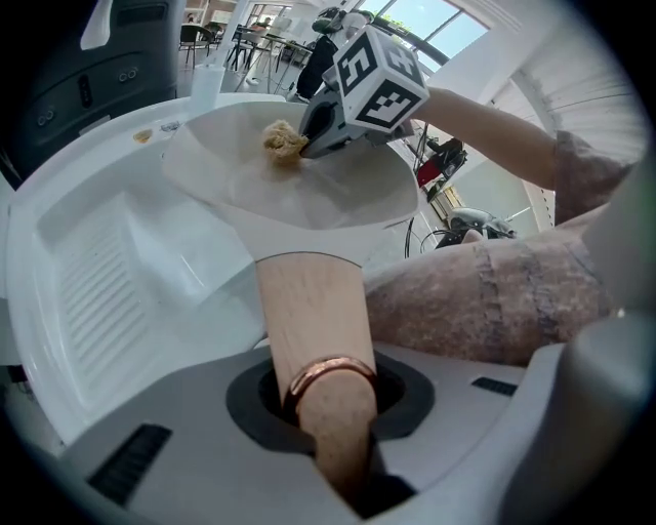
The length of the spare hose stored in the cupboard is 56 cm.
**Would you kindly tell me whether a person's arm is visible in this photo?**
Yes, a person's arm can be seen on the right side of the photo.

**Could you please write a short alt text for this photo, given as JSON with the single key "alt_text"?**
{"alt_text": "Wide-angle view over a white sink, with a wooden-handled tool in the foreground and a gripper bearing a black-and-white marker cube nearby."}

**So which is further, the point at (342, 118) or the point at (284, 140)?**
point at (284, 140)

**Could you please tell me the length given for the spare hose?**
The spare hose is given as 56 cm long.

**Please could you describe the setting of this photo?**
The photo is taken indoors, in a bright room with windows and a white basin.

